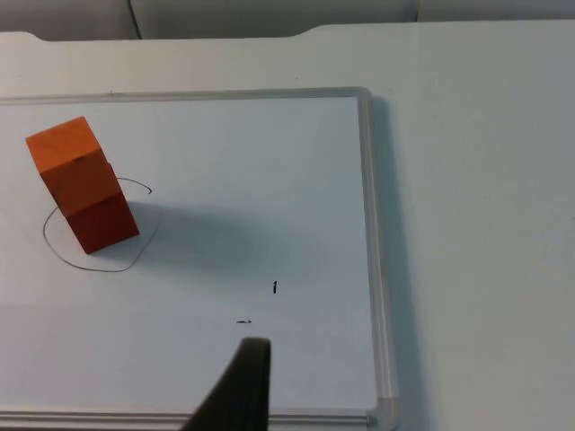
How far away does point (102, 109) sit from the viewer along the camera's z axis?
63.1 cm

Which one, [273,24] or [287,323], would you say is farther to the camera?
[273,24]

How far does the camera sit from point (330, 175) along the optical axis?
0.535 m

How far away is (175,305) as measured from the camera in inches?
17.59

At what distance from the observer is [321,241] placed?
1.579 feet

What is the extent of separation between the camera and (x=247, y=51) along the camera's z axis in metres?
0.704

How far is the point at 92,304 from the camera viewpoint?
45.3 cm

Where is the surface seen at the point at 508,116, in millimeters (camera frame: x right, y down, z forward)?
(234, -122, 584)

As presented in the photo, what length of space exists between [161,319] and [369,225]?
0.197 metres

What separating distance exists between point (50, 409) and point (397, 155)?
38.3cm

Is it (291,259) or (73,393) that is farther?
(291,259)

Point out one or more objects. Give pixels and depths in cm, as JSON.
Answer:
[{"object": "red cube", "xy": [102, 224], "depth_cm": 46.8}]

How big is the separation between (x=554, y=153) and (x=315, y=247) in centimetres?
26.1

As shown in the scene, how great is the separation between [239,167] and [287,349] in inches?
8.28

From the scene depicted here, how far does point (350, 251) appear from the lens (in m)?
0.472

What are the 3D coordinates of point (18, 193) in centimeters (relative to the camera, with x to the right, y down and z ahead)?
(-26.4, -3.7, 54.3)

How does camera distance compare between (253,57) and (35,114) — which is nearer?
(35,114)

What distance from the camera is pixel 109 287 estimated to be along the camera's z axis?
0.462 metres
